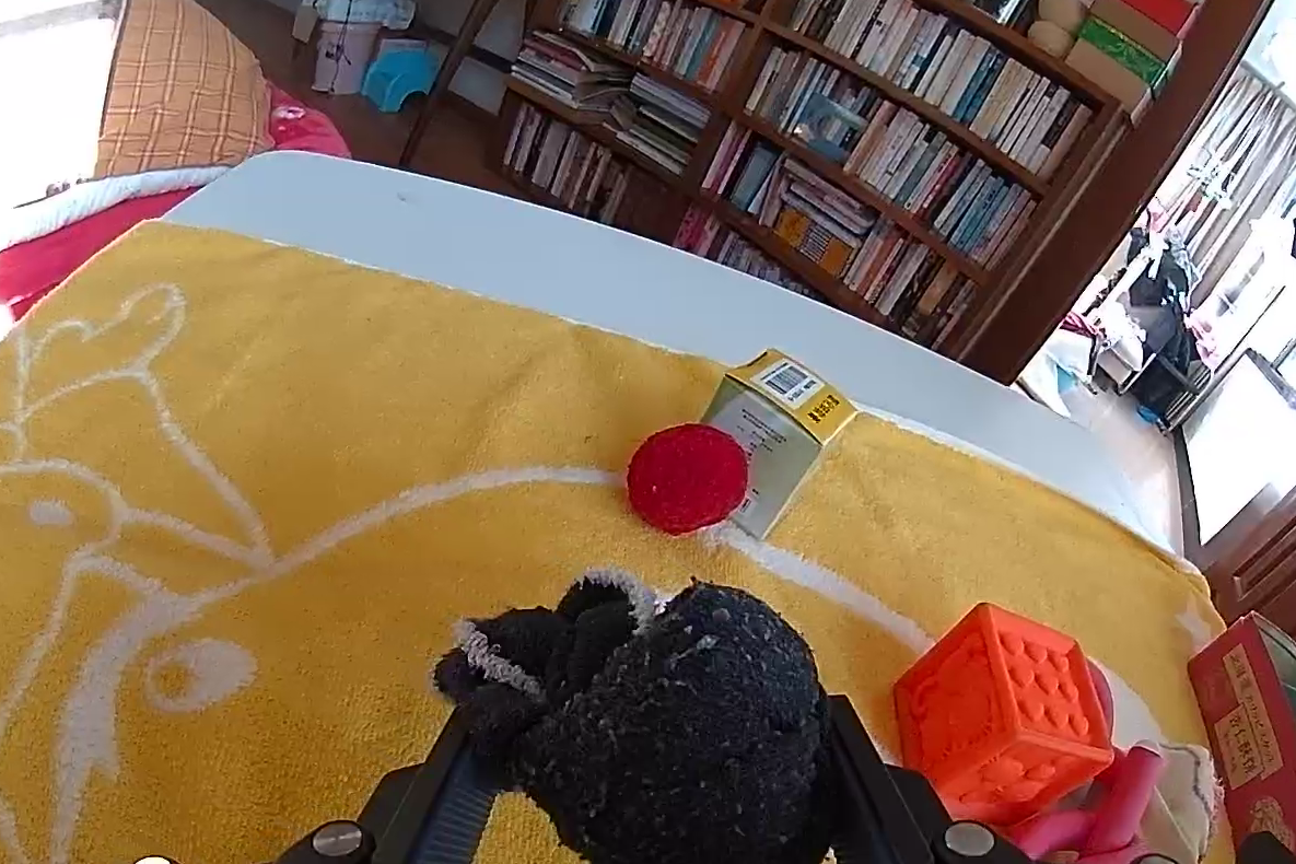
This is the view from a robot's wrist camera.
Prompt: If the red pom-pom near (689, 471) is to end up where the orange textured cube near (1000, 713) is now, must it go left or right in the camera view?
Response: Right.

Prompt: Someone faces the lens and wants the orange textured cube near (1000, 713). Starting from the red pom-pom, which way should they reach, their right or left?
Response: Left.

